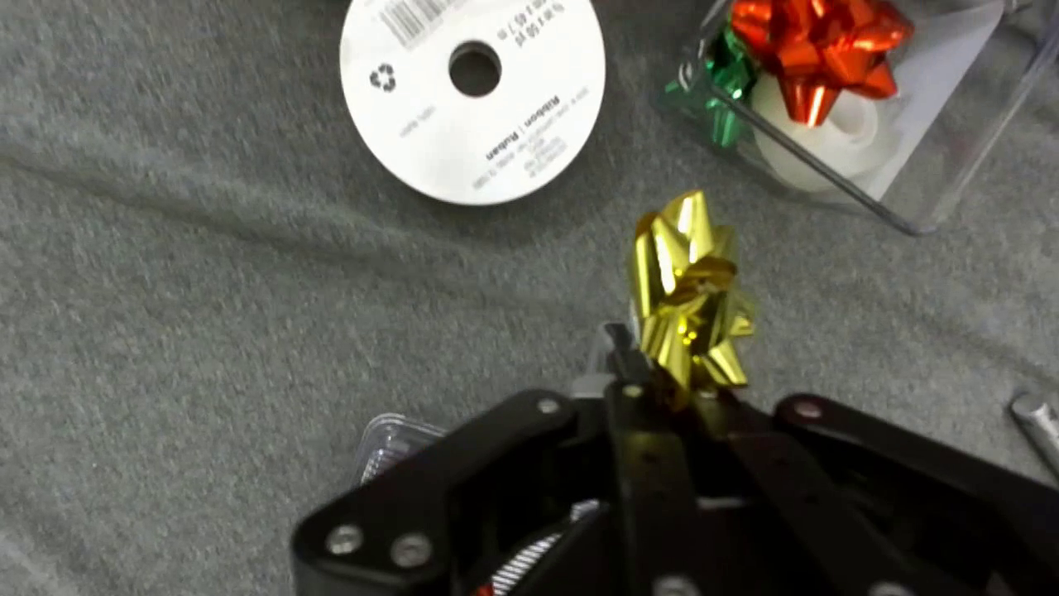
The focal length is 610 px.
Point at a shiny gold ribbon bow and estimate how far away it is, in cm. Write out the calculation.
Pixel: (692, 311)
Opposite edges: (635, 313), (735, 288)
Span in the image = √((735 − 635)² + (313 − 288)²) = 103 px
True span ≈ 2.3 cm
Distance = focal length × true span / span in the image = 610 × 2.3 / 103 = 13.6 cm
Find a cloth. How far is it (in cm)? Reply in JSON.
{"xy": [255, 300], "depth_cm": 25.4}
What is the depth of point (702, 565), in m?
0.073
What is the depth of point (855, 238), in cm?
27.9
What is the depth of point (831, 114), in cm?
21.9
